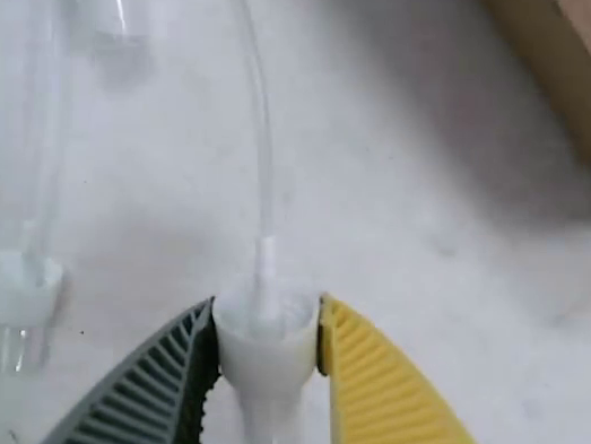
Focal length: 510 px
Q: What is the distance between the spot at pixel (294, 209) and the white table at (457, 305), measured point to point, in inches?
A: 2.6 inches.
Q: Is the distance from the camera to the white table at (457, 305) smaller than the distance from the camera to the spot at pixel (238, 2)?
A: No.
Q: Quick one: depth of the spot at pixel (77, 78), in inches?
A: 6.1 inches.
